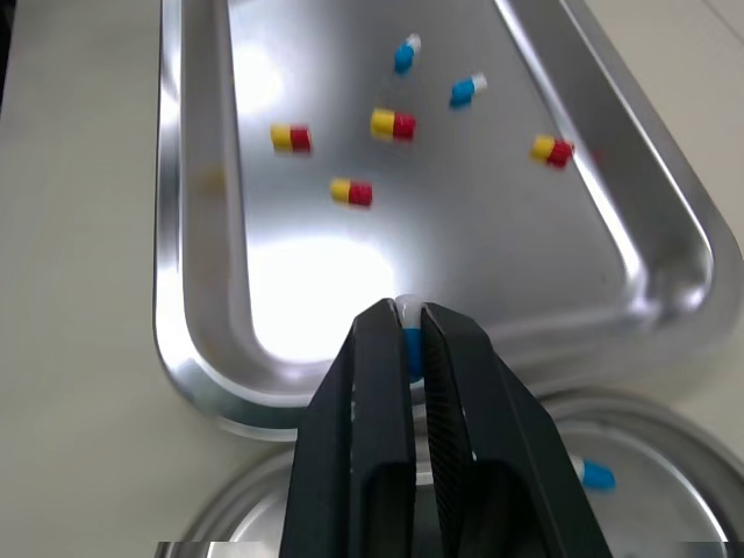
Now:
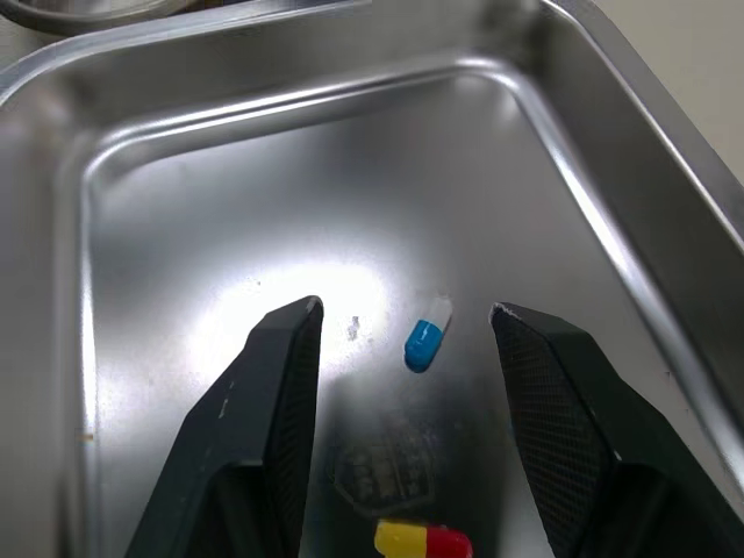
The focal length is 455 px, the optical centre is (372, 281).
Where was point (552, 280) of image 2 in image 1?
[483, 31]
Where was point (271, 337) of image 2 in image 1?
on the gripper
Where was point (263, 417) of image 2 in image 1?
on the gripper
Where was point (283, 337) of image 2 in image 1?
on the gripper
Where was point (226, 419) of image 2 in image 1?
on the gripper
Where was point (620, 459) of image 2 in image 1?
on the gripper
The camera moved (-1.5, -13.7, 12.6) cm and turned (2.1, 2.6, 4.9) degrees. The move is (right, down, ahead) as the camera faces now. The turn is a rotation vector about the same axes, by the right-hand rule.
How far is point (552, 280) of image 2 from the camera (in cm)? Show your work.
Same point in image 1: (483, 31)
Lens distortion: small
With the camera's turn undone = (483, 31) rotated by (-2.1, -2.6, -4.9) degrees = (439, 47)
Disparity in y = 47 - 280 = -233 px
Pixels from centre = 47 - 281 = -234 px
Depth = (focal length * move down - pixels from centre * move ahead) / disparity = (455 * (-13.7) - (-234) * 12.6) / (-233) = (-6233.5 - (-2948.4)) / (-233) = -3285.1 / (-233) = 14.1 cm
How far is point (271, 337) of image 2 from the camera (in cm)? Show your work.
Same point in image 1: it moves with the camera, so can't triangulate
Depth by eye: about 7.5 cm
